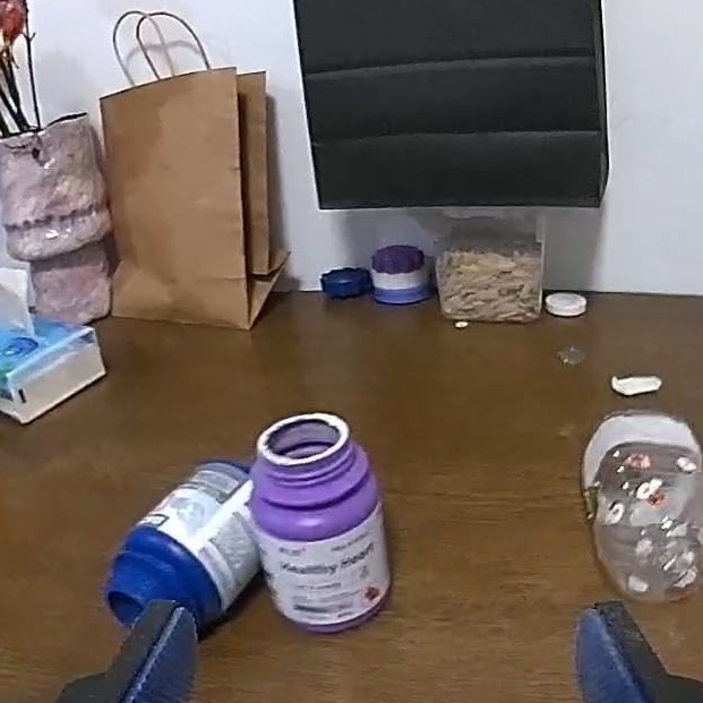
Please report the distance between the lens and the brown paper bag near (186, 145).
641 millimeters.
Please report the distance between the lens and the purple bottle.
308 millimeters.
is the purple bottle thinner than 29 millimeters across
No.
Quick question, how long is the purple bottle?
108 millimeters.
